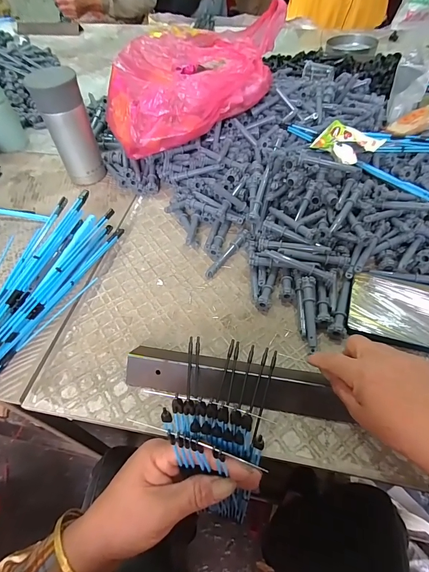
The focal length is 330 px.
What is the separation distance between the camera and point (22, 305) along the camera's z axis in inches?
16.07

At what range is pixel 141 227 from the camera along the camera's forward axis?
53.9 centimetres

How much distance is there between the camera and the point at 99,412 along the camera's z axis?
35.9 cm

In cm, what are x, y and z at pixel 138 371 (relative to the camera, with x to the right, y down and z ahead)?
(-8.6, 9.7, 37.2)

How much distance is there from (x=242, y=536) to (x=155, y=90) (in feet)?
3.440

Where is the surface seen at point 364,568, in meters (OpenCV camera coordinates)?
(0.190, 0.358, 0.406)

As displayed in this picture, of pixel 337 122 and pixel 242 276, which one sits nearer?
pixel 242 276

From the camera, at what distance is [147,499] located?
232 mm

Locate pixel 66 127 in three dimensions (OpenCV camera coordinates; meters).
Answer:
(-0.237, -0.254, 0.532)

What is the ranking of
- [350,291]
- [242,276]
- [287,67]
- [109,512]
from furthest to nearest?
1. [287,67]
2. [242,276]
3. [350,291]
4. [109,512]

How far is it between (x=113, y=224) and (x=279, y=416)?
384 millimetres

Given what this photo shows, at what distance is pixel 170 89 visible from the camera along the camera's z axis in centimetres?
48.3

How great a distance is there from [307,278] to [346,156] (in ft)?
0.715

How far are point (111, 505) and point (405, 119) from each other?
0.696m

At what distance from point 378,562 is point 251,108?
711 millimetres

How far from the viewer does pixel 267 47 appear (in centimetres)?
56.3

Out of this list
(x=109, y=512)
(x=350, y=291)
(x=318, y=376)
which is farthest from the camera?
(x=350, y=291)

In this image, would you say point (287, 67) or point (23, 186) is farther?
point (287, 67)

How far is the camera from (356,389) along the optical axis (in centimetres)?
27.7

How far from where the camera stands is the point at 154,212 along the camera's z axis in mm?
560

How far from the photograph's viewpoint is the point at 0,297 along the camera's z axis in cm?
39.2

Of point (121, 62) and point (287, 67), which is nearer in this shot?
point (121, 62)

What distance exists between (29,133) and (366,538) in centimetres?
96.3
